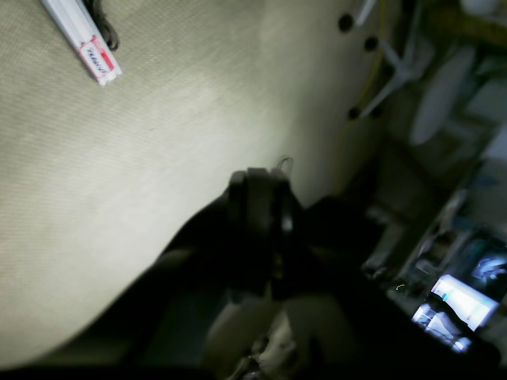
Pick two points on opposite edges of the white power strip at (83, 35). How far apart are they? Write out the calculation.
Physical size ≈ 6.8 cm
Opposite edges: (70, 44), (97, 28)
Size in the image = √((97 - 70)² + (44 - 28)²) = 31 px
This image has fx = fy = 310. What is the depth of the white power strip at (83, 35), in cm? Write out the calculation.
Depth = focal length · physical size / size in the image = 310 · 6.8 / 31 = 68.0 cm
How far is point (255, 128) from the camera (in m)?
1.27
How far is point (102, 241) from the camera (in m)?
1.01
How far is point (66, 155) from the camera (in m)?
0.80
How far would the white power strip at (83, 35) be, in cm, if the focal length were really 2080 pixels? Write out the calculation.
Depth = focal length · physical size / size in the image = 2080 · 6.8 / 31 = 456.3 cm
